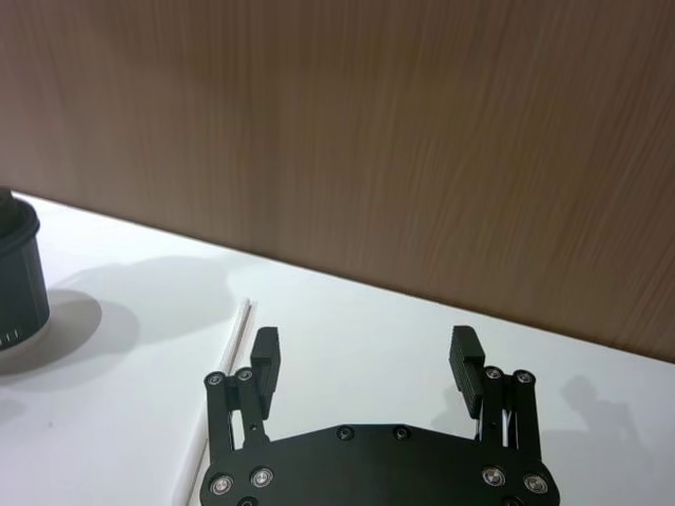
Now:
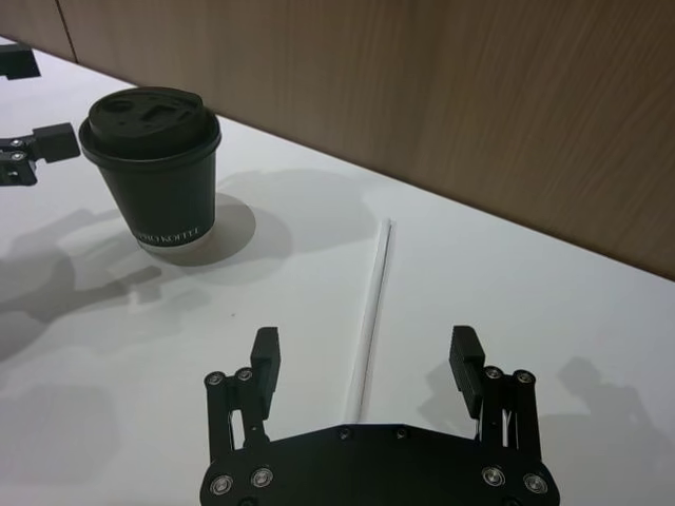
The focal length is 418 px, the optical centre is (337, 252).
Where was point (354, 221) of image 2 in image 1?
[213, 305]
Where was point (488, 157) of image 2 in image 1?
[342, 228]
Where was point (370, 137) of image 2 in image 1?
[232, 219]
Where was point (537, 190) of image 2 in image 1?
[392, 254]
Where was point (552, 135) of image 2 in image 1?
[390, 202]
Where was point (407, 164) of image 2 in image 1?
[271, 242]
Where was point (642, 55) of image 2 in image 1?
[443, 126]
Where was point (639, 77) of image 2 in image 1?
[446, 145]
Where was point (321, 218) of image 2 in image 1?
[177, 305]
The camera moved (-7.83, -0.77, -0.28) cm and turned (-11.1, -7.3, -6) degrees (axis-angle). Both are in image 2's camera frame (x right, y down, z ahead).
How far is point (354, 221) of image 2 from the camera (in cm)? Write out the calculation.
In image 1: (213, 305)
Lens distortion: small
Without the rotation = (213, 305) rotated by (11.1, 7.3, 6) degrees = (269, 213)
Parallax in x = 269 − 354 = -85 px
Pixels from centre = 269 − 337 = -68 px
Depth = (focal length × move right − pixels from centre × move ahead) / parallax = (418 × (-7.83) − (-68) × (-0.28)) / (-85) = (-3272.94 − 19.04) / (-85) = -3291.98 / (-85) = 38.7 cm
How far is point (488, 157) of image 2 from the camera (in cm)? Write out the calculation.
In image 1: (342, 228)
Lens distortion: small
Without the rotation = (342, 228) rotated by (11.1, 7.3, 6) degrees = (404, 148)
Parallax in x = 404 − 488 = -84 px
Pixels from centre = 404 − 337 = 67 px
Depth = (focal length × move right − pixels from centre × move ahead) / parallax = (418 × (-7.83) − 67 × (-0.28)) / (-84) = (-3272.94 − (-18.76)) / (-84) = -3254.18 / (-84) = 38.7 cm
